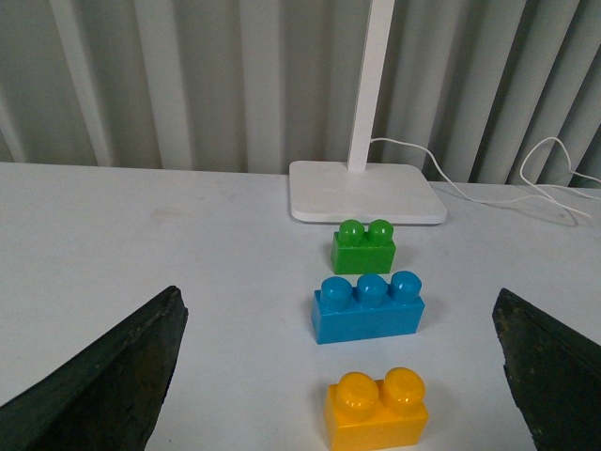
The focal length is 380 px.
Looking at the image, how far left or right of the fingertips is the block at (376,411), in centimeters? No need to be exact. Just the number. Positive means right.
4

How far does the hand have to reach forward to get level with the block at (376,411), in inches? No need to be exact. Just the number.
3

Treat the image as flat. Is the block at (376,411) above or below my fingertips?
below

